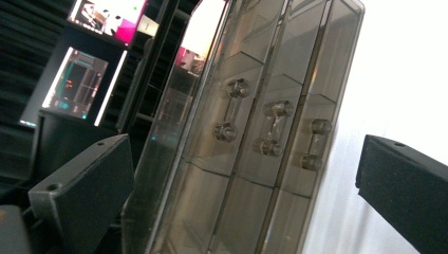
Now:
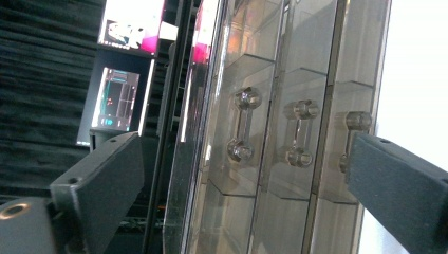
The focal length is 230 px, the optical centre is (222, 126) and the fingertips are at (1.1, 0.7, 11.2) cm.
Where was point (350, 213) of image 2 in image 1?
[303, 204]
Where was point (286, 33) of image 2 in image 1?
[276, 44]
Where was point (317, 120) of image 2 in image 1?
[290, 119]
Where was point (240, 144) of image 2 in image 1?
[227, 125]
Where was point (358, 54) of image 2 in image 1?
[328, 74]
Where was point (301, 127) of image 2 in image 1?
[277, 122]
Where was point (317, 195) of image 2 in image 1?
[279, 187]
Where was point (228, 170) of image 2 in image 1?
[210, 150]
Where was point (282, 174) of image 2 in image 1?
[255, 161]
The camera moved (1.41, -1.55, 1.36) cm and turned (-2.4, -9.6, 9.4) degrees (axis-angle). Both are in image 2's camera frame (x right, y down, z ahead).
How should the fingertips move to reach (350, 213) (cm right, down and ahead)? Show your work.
Match in image 1: (303, 204)
Lens distortion: small
Without the rotation = (303, 204) rotated by (2.4, 9.6, -9.4) degrees = (360, 181)
Disparity in y = 181 - 213 = -32 px
Pixels from centre = 181 - 126 = 55 px
Depth = (focal length * move down - pixels from centre * move ahead) / disparity = (230 * (-1.55) - 55 * 1.36) / (-32) = (-356.5 - 74.8) / (-32) = -431.3 / (-32) = 13.5 cm
Right of the camera = (x - centre x) * depth / focal length = (350 - 222) * 13.5 / 230 = 7.5 cm
Down from the camera = (y - centre y) * depth / focal length = (213 - 126) * 13.5 / 230 = 5.1 cm
Offset = (right, down, depth) - fingertips = (7.5, 5.1, 13.5) - (1.1, 0.7, 11.2) = (6.4, 4.4, 2.3) cm
Between the fingers? no
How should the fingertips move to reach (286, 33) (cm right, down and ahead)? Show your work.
Match in image 1: (276, 44)
Lens distortion: small
Without the rotation = (276, 44) rotated by (2.4, 9.6, -9.4) degrees = (304, 17)
Disparity in x = 304 - 286 = 18 px
Pixels from centre = 304 - 222 = 82 px
Depth = (focal length * move right - pixels from centre * move ahead) / disparity = (230 * 1.41 - 82 * 1.36) / 18 = (324.3 - 111.52) / 18 = 212.78 / 18 = 11.8 cm
Right of the camera = (x - centre x) * depth / focal length = (286 - 222) * 11.8 / 230 = 3.3 cm
Down from the camera = (y - centre y) * depth / focal length = (33 - 126) * 11.8 / 230 = -4.8 cm
Offset = (right, down, depth) - fingertips = (3.3, -4.8, 11.8) - (1.1, 0.7, 11.2) = (2.2, -5.5, 0.6) cm
Between the fingers? no
